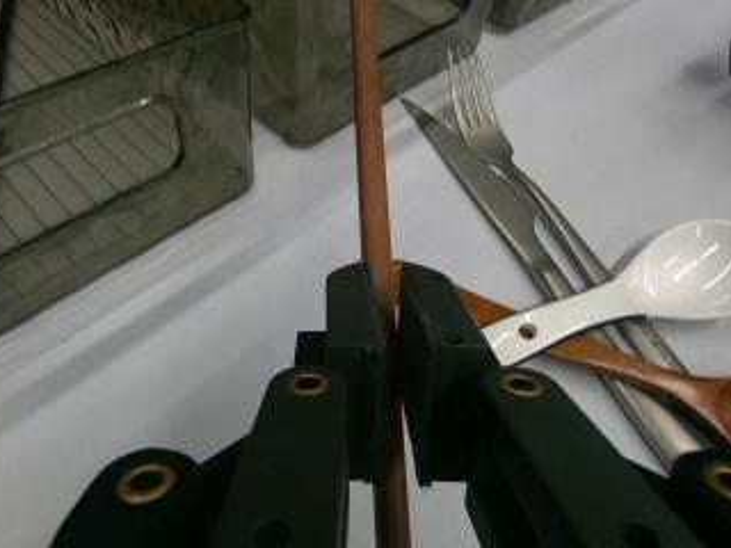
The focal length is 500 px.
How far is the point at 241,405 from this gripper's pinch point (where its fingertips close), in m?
0.074

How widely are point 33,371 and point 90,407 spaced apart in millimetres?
24

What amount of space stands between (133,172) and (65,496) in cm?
13.1

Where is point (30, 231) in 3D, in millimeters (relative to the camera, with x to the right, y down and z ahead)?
(-131, -16, 186)

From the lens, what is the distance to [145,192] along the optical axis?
0.551 feet

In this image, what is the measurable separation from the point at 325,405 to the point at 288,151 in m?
0.186

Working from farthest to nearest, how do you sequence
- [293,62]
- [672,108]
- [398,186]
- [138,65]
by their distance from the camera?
[672,108]
[398,186]
[293,62]
[138,65]

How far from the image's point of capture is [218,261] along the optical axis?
0.629 ft

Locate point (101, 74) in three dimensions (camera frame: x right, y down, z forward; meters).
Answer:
(-0.071, -0.054, 0.129)

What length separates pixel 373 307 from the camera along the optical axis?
0.292 ft

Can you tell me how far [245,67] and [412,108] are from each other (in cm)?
11.6

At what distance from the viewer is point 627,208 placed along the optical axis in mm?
242

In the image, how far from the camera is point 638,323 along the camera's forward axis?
0.195m

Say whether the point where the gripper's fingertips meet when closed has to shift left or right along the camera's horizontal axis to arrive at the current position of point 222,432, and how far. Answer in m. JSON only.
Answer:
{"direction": "left", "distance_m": 0.049}

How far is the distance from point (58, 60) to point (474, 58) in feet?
0.760

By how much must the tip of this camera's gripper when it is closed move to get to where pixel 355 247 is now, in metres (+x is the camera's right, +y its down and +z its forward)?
(-0.008, -0.018, 0.091)

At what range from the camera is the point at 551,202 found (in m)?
0.227

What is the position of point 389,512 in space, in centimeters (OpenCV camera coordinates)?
(0.4, 4.0, 8.4)

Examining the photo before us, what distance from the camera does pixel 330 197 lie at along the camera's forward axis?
8.63 inches

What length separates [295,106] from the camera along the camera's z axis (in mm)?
215

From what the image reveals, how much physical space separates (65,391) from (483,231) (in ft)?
0.561

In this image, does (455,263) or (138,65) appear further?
(455,263)

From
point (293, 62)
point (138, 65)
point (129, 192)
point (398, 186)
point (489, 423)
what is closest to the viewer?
point (489, 423)

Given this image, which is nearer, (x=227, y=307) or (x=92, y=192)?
(x=227, y=307)

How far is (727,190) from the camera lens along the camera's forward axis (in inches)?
10.26

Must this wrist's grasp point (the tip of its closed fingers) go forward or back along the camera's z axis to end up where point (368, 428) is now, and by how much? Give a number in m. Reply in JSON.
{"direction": "back", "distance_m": 0.035}

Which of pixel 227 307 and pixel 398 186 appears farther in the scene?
pixel 398 186
